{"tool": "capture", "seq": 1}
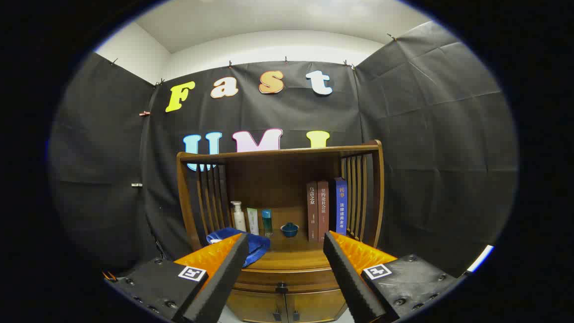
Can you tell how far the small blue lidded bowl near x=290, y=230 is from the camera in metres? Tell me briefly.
Approximately 0.582 meters.

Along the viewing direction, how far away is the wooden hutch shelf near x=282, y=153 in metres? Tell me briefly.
0.375 meters or so.

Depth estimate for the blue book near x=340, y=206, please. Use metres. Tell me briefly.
Approximately 0.526 meters.

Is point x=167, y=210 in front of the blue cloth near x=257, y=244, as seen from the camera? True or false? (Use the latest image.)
False.

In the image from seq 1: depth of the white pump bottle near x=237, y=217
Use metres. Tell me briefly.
It's 0.609 meters away.

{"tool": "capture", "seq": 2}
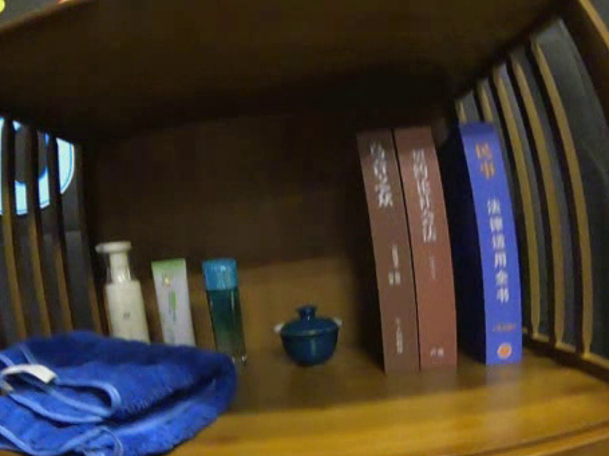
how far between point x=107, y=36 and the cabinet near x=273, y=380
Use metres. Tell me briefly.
They're about 0.393 meters apart.

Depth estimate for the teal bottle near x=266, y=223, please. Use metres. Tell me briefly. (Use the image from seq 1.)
Its depth is about 0.615 meters.

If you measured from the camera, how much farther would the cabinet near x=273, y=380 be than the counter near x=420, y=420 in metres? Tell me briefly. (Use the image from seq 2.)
Something like 0.128 meters.

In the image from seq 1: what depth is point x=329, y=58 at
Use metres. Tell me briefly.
The camera is 1.373 meters from point x=329, y=58.

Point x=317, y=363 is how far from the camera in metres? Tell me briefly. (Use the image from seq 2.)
Estimated at 0.444 meters.

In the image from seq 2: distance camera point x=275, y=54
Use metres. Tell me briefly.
The camera is 0.408 meters from point x=275, y=54.

